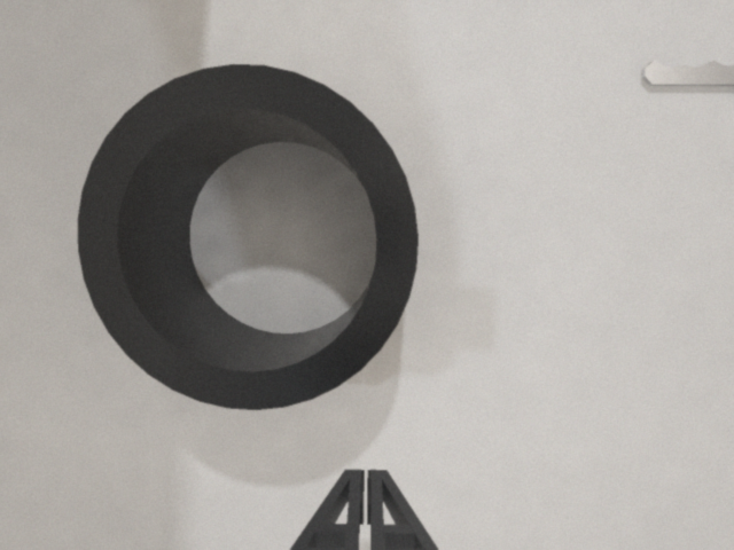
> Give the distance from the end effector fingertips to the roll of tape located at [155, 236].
4.1 inches
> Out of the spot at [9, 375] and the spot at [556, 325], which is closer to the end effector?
the spot at [556, 325]
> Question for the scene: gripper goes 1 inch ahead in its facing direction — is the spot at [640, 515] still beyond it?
yes
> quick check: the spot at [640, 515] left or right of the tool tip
right
